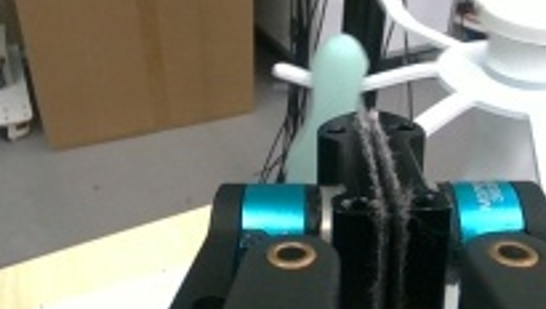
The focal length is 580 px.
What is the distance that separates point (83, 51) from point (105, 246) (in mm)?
1271

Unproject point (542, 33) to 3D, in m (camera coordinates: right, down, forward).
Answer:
(0.054, -0.024, 0.113)

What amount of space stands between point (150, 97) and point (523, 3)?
193.5 cm

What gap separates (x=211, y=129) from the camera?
2080 mm

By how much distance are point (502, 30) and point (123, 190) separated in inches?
68.80

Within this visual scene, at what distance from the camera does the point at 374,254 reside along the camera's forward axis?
83 millimetres

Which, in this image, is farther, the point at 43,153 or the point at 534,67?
the point at 43,153

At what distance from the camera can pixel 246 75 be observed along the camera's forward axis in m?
2.10

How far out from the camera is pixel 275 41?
7.932 ft

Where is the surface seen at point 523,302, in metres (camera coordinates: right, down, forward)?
(0.027, 0.016, 0.060)

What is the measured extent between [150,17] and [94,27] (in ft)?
0.56

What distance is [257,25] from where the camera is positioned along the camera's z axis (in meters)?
2.51

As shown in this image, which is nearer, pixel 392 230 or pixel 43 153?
pixel 392 230

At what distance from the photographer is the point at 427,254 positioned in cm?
8.3

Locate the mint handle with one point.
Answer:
(336,89)

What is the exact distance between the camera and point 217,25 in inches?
76.62

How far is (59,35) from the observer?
1.78 m
